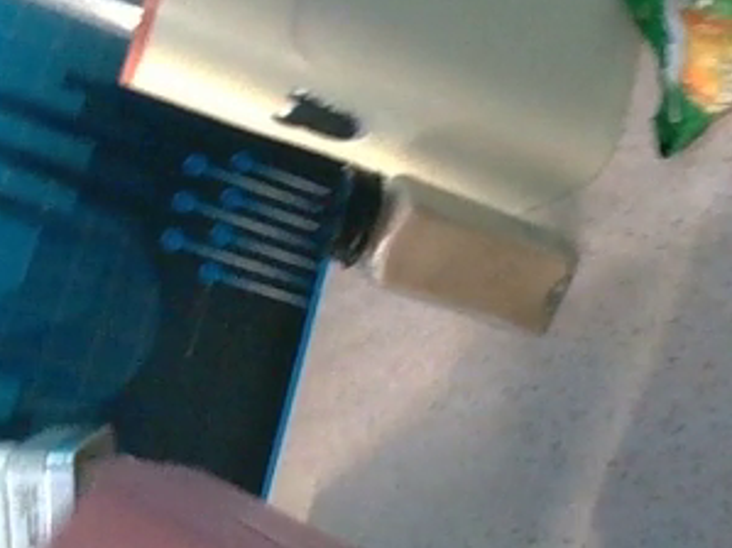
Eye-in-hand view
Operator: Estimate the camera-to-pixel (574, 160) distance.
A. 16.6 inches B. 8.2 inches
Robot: A.
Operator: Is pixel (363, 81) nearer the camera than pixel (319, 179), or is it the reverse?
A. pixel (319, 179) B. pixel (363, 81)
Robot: B.
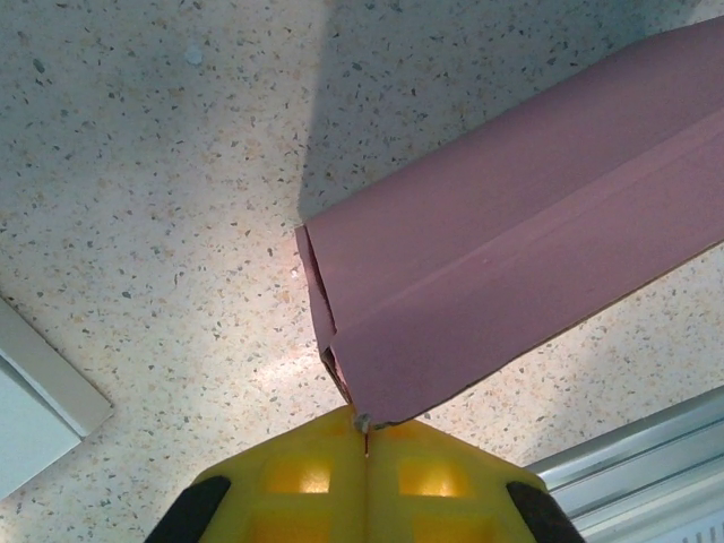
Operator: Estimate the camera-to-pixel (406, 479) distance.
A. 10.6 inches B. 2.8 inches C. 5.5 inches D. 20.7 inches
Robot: B.
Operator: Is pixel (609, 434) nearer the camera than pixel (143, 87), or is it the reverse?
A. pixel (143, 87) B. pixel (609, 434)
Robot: A.
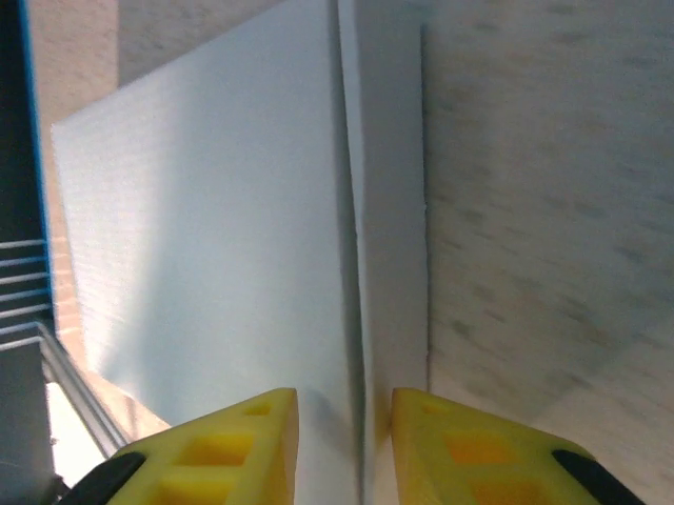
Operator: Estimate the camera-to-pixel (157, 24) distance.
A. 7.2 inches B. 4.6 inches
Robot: A.
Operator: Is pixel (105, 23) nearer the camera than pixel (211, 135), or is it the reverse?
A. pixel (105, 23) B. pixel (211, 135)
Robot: B.
